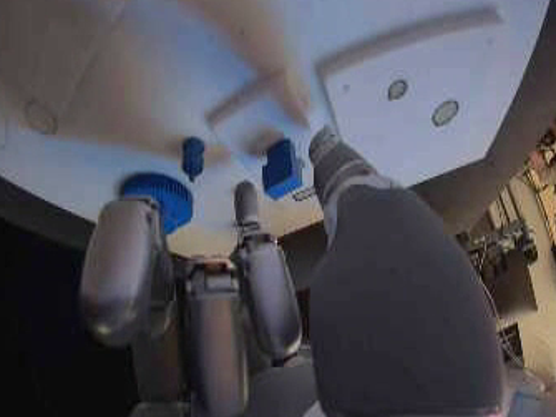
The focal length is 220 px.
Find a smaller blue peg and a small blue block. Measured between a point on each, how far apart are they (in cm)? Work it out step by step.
Smaller blue peg: at (191, 156), depth ≈ 12.4 cm
Small blue block: at (282, 168), depth ≈ 13.0 cm
Offset across the image ≈ 5.7 cm
Depth offset = 13.0 - 12.4 = 0.6 cm
Straight-line distance = sqrt(offset across the image^2 + depth offset^2) = sqrt(5.7^2 + 0.6^2) = 5.7 cm
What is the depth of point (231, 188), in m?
0.179
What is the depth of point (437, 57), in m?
0.098
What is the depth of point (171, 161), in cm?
13.6
